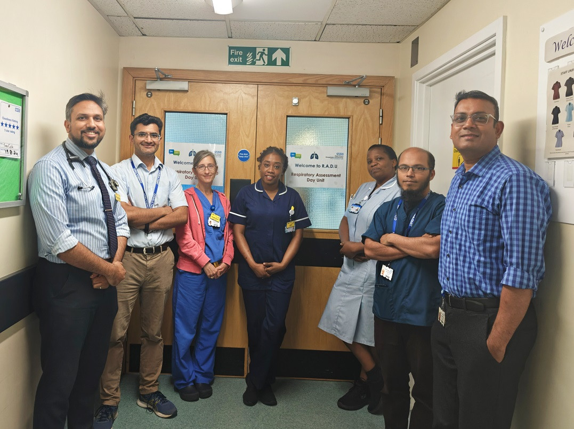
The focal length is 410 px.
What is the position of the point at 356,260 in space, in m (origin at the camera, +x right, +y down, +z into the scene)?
(0.46, 0.30, 2.70)

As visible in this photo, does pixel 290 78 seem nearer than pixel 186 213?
No

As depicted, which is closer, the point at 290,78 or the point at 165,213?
the point at 165,213

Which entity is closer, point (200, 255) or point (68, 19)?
point (68, 19)

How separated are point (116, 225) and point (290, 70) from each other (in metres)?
1.85

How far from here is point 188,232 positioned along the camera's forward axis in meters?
2.80

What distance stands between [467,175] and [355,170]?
158 cm

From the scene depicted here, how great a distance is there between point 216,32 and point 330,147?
1225 millimetres

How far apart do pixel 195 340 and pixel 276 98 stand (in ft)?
6.45

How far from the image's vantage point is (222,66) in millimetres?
3232

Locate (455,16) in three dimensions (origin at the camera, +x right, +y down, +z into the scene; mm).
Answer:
(1002, -1178, 2439)

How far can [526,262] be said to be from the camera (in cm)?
145

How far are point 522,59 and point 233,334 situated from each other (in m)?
2.64

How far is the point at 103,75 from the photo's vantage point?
288 cm

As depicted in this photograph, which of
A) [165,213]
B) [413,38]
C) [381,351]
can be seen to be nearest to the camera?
[381,351]

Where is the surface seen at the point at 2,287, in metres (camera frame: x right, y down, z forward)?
(-1.22, 0.31, 1.76)

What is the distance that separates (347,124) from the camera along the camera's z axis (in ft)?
10.8

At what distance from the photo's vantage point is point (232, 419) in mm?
2602

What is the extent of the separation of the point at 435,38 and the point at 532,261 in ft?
5.96

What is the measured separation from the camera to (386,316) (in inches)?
81.0

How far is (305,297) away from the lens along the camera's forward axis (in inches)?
129

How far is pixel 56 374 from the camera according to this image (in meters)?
1.88

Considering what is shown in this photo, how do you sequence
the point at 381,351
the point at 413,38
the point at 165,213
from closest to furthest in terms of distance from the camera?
the point at 381,351 → the point at 165,213 → the point at 413,38
